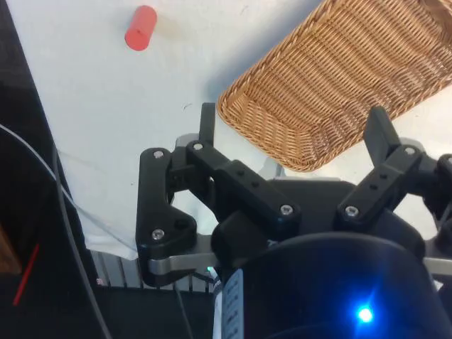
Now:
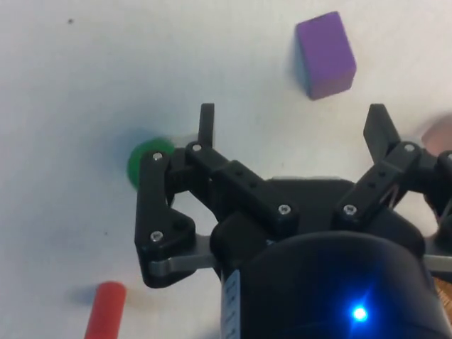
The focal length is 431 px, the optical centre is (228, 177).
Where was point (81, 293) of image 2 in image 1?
[119, 19]
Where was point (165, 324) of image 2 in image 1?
[185, 57]
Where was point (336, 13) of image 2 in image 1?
out of view
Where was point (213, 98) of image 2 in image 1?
out of view
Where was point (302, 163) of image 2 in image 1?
out of view
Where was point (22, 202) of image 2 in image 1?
out of view
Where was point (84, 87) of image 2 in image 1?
out of view
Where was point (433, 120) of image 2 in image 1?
out of view
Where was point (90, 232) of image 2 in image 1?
out of view
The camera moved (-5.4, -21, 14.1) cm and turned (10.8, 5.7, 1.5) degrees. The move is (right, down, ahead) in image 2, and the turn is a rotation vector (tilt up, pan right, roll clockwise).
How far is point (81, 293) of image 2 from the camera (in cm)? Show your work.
In image 1: (119, 19)
Lens distortion: small
Without the rotation = (119, 19) rotated by (-10.8, -5.7, -1.5) degrees = (76, 106)
Shift in y = 106 − 293 = -187 px
Pixels from centre = 106 − 177 = -71 px
Depth = (focal length × move down − pixels from centre × move ahead) ÷ shift = (431 × (-21) − (-71) × 14.1) ÷ (-187) = (-9051 − (-1001.1)) ÷ (-187) = -8049.9 ÷ (-187) = 43.0 cm
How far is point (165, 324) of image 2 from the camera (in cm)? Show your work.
In image 1: (185, 57)
Lens distortion: small
Without the rotation = (185, 57) rotated by (-10.8, -5.7, -1.5) degrees = (141, 142)
Shift in y = 142 − 324 = -182 px
Pixels from centre = 142 − 177 = -35 px
Depth = (focal length × move down − pixels from centre × move ahead) ÷ shift = (431 × (-21) − (-35) × 14.1) ÷ (-182) = (-9051 − (-493.5)) ÷ (-182) = -8557.5 ÷ (-182) = 47.0 cm
